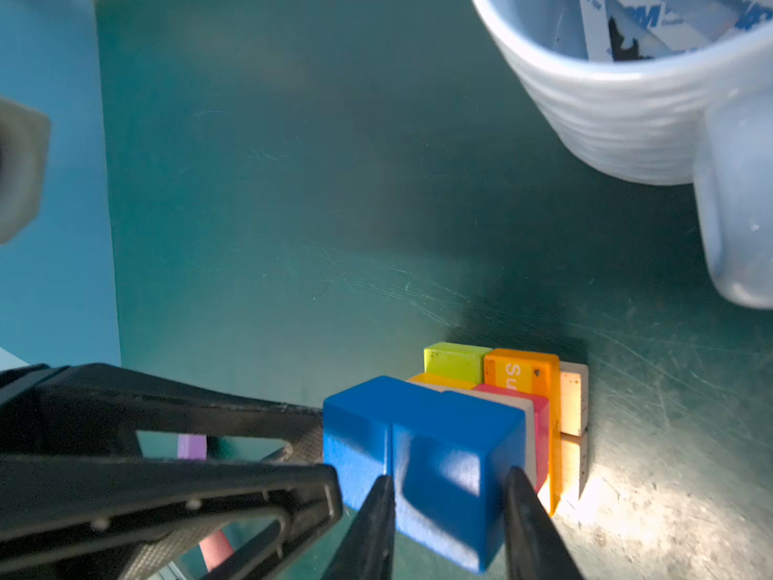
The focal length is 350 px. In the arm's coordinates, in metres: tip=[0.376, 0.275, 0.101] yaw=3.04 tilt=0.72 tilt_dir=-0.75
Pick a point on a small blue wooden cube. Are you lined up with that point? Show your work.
Small blue wooden cube: at (455, 438)
Spot straight below the gripper: (435, 491)
Offset right in the picture ~ 0.006 m
Offset up in the picture ~ 0.014 m
Picture right, in the arm's axes = (cos(yaw), sin(yaw)) = (cos(3.04), sin(3.04)) = (-0.995, 0.101)
Picture up, in the arm's axes = (-sin(yaw), cos(yaw)) = (-0.101, -0.995)
Move = offset right * picture right + offset up * picture up = 0.006 * (-0.995, 0.101) + 0.014 * (-0.101, -0.995) = (-0.007, -0.013) m
New position = tip + move = (0.376, 0.275) + (-0.007, -0.013) = (0.369, 0.262) m
Length of the move = sqrt((-0.007)**2 + (-0.013)**2) = 0.015 m
Lined up (within 0.02 m)? 0.015 < 0.02, so yes
